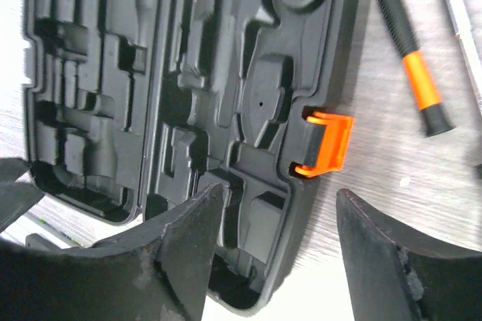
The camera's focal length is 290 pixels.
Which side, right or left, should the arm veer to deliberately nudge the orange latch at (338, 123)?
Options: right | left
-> right
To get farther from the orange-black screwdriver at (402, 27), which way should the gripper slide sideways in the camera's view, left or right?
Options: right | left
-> left
